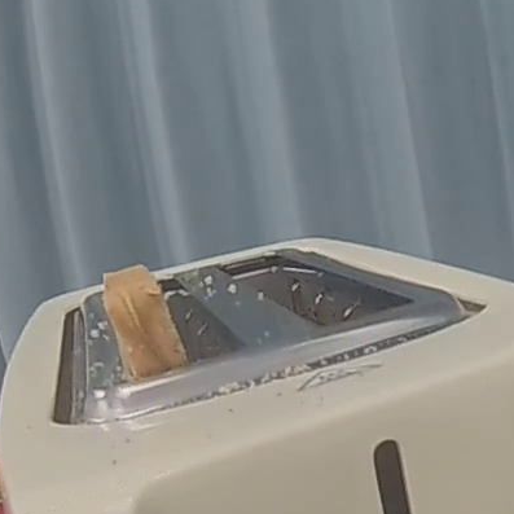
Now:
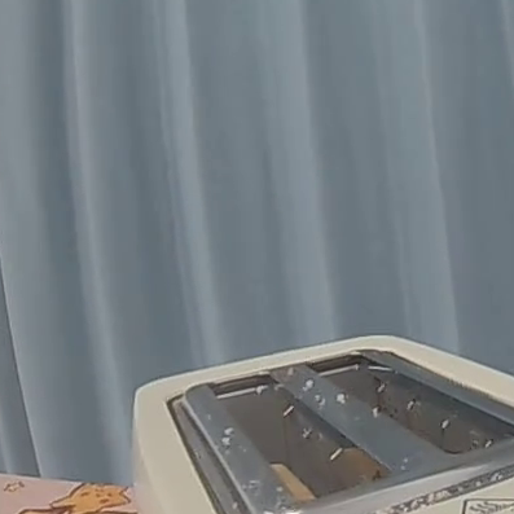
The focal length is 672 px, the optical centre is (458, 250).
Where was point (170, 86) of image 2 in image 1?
[130, 29]
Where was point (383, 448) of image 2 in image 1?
[250, 327]
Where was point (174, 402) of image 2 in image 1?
[73, 311]
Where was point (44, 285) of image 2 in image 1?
[18, 242]
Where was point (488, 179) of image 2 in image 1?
[458, 104]
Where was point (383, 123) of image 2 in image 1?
[347, 52]
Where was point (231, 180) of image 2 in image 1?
[196, 121]
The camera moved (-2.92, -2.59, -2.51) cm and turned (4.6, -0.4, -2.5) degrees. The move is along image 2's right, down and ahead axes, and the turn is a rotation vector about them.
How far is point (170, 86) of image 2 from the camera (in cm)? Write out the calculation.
Match in image 1: (130, 29)
Lens distortion: too large to triangulate
Estimated depth ~ 101.2 cm
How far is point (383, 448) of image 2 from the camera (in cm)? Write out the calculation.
Match in image 1: (250, 327)
Lens distortion: too large to triangulate
Estimated depth ~ 17.9 cm
